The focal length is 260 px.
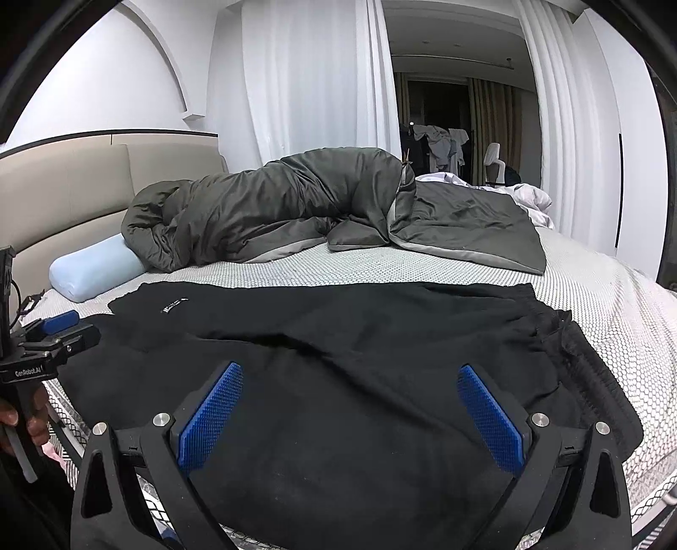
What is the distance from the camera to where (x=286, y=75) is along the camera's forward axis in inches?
60.73

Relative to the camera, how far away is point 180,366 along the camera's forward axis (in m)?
0.276

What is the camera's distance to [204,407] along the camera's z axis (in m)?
0.076

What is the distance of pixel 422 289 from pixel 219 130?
2.190 m

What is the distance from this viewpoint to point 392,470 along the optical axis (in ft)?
0.488

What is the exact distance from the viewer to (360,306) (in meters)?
0.404

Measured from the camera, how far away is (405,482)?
0.453 feet

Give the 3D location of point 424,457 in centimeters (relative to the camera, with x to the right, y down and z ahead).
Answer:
(5.6, 12.2, 15.3)

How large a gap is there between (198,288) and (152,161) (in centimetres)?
127.2

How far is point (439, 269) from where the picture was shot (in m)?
0.602

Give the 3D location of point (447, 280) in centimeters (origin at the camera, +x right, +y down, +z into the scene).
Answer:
(22.1, -1.8, 54.1)

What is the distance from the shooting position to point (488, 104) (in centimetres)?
302.2

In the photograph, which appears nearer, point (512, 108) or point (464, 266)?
point (464, 266)

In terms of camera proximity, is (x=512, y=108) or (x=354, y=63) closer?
(x=354, y=63)

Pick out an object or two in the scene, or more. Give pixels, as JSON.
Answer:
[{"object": "white honeycomb mattress cover", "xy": [593, 297]}]

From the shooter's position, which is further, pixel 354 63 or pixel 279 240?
pixel 354 63

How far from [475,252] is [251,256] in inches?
25.92

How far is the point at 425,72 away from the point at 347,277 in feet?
14.376
